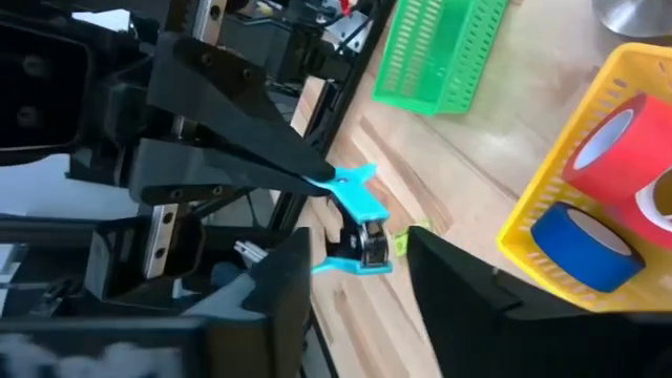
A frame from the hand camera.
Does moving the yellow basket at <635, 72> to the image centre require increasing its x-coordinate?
No
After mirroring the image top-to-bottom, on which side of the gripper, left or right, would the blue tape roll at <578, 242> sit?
Right
